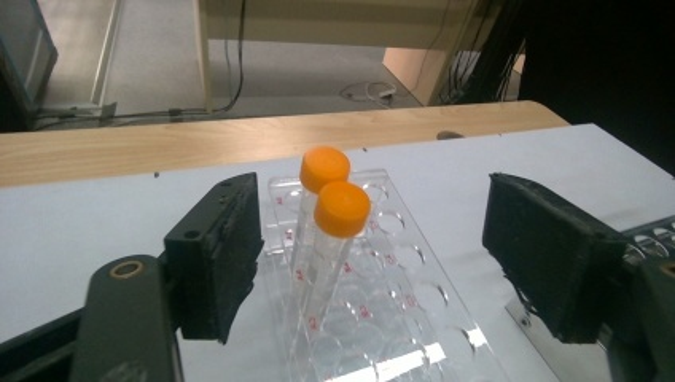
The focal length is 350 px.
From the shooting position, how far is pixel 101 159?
12.47 inches

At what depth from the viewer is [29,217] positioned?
238mm

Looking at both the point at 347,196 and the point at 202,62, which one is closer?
the point at 347,196

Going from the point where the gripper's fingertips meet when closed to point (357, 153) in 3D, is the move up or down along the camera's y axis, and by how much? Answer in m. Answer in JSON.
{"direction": "up", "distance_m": 0.041}

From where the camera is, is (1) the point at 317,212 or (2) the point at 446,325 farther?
(2) the point at 446,325

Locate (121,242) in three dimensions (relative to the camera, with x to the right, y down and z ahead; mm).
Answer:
(-149, 36, 237)

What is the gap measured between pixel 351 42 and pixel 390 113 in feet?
3.823

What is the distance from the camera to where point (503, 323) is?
24.4cm

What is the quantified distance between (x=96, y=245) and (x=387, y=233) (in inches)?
7.68

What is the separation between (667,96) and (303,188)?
1.201m

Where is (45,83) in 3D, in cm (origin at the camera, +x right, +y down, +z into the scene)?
(-114.1, -42.1, 134.2)

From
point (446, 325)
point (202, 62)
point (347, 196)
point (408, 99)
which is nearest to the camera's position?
point (347, 196)

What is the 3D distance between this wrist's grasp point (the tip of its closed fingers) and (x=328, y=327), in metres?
0.069

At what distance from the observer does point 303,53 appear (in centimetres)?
217.5

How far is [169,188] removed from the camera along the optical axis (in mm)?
280

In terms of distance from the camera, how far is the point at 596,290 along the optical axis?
7.0 cm

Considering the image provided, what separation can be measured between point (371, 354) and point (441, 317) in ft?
0.131

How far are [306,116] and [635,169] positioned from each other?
16.78 inches

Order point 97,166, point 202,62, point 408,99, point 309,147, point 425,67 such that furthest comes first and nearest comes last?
point 408,99
point 425,67
point 202,62
point 309,147
point 97,166

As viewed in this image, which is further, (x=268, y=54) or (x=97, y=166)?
(x=268, y=54)

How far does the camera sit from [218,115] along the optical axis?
60.14 inches

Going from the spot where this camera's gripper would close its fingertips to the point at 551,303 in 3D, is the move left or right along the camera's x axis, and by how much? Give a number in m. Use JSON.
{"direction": "right", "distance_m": 0.039}

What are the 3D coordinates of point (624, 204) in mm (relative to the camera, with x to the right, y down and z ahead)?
(318, 15, 379)

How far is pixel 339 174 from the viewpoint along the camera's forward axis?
0.469 ft

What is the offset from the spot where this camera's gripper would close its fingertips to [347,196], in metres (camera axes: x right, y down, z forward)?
(-0.006, 0.000, 0.020)

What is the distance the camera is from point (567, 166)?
41.6 cm

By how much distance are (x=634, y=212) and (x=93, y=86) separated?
1.873m
